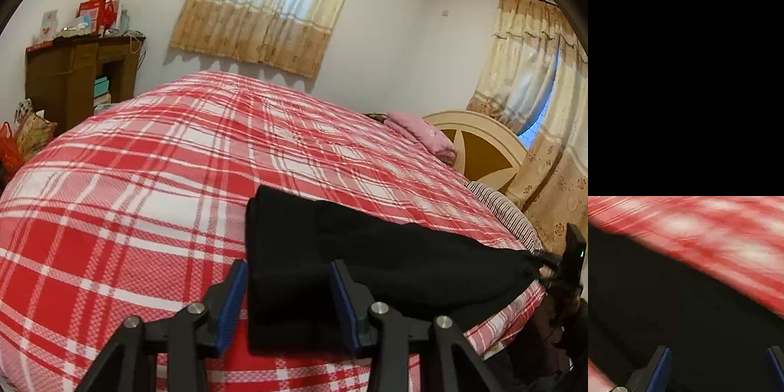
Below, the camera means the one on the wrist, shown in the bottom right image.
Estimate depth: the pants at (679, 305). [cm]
24.8 cm from the camera.
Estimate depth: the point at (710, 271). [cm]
31.4 cm from the camera.
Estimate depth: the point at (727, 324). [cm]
22.9 cm from the camera.
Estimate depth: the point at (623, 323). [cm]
23.5 cm from the camera.
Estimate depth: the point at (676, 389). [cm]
18.2 cm from the camera.
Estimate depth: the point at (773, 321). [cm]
24.0 cm from the camera.
